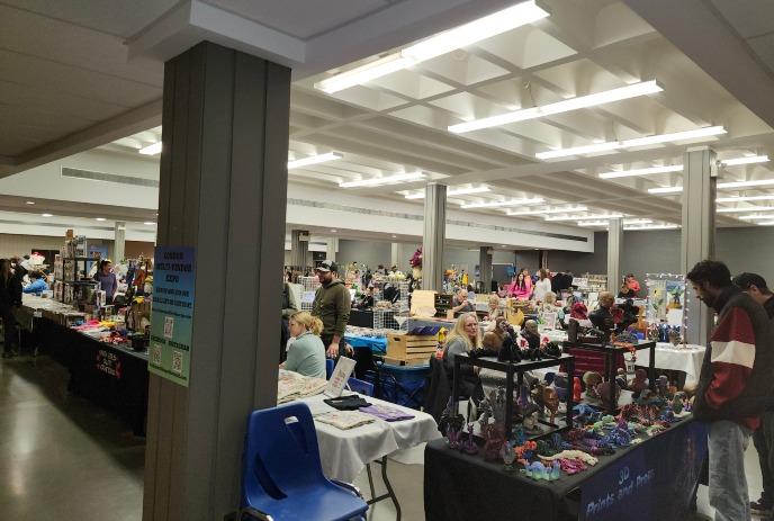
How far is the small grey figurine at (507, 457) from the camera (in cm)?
228.5
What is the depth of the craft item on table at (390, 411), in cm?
309.6
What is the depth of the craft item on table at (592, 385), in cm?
333.2
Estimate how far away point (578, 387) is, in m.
3.304
